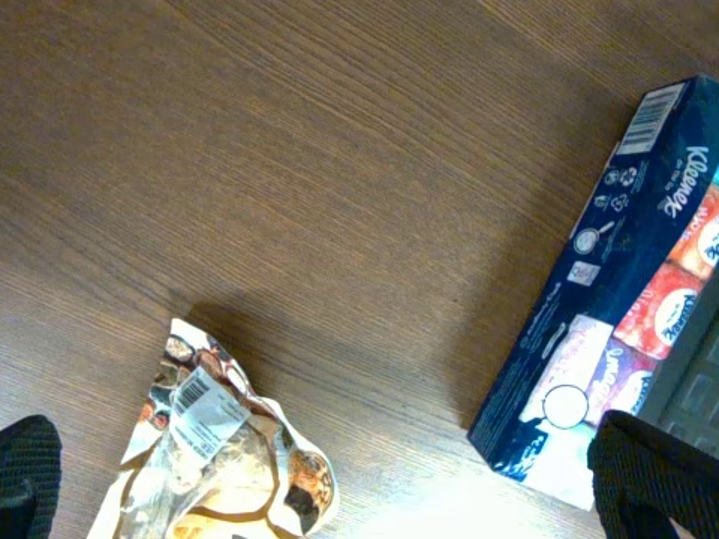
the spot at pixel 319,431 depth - 33 cm
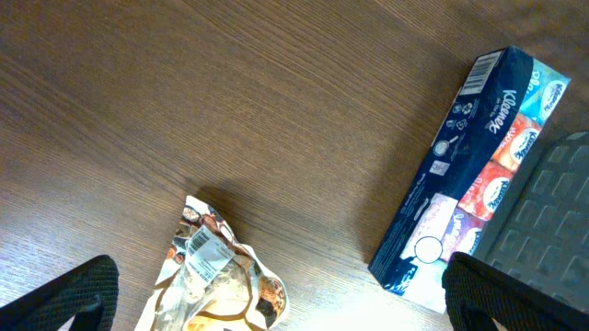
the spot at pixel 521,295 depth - 6 cm
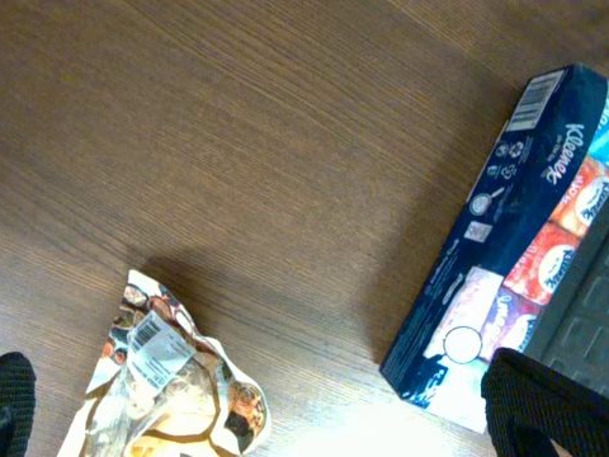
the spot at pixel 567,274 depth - 37 cm
